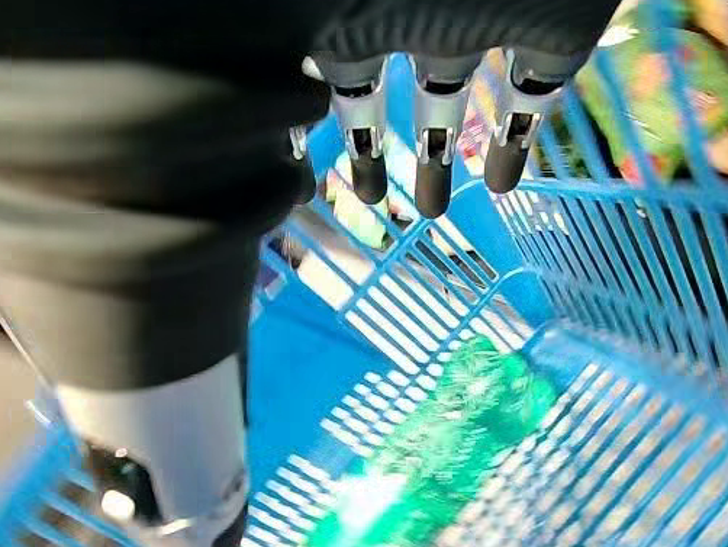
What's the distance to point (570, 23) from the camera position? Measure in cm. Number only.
7.3
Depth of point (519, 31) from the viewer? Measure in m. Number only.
0.074
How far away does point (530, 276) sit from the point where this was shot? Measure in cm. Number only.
31.6
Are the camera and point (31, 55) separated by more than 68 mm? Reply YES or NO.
NO
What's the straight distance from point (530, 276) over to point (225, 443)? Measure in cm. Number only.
27.4
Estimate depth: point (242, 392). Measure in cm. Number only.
8.4
